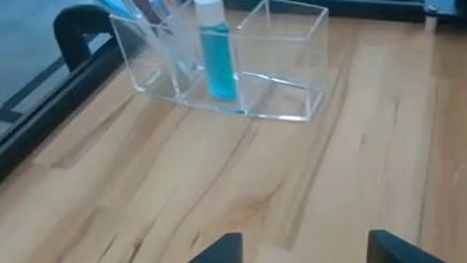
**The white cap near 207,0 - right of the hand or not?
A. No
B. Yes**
A. No

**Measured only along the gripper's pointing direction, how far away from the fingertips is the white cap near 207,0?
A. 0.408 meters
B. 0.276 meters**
B. 0.276 meters

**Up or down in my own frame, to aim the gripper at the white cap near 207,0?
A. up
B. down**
A. up

